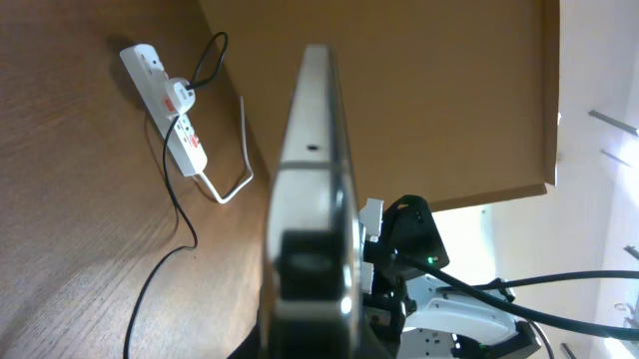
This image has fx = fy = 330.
Input: depth from camera for pixel (x=476, y=266)
Reply in plain English.
Output: The distance from the camera to pixel (x=476, y=266) comes out to 328.9 cm.
Input: depth from camera for pixel (x=307, y=40)
Reply in plain English.
Output: The distance from the camera to pixel (x=307, y=40) comes out to 79.5 cm.
Input: depth from camera for pixel (x=251, y=281)
Reply in plain English.
Output: The distance from the camera to pixel (x=251, y=281) comes out to 67.7 cm.
Input: depth from camera for pixel (x=456, y=208)
Reply in plain English.
Output: The distance from the camera to pixel (x=456, y=208) comes out to 98.7 cm.
Input: depth from camera for pixel (x=154, y=283)
Reply in plain English.
Output: The distance from the camera to pixel (x=154, y=283) comes out to 40.5 cm.
Input: depth from camera for pixel (x=590, y=309)
Reply in plain English.
Output: The distance from the camera to pixel (x=590, y=309) comes out to 335.1 cm.
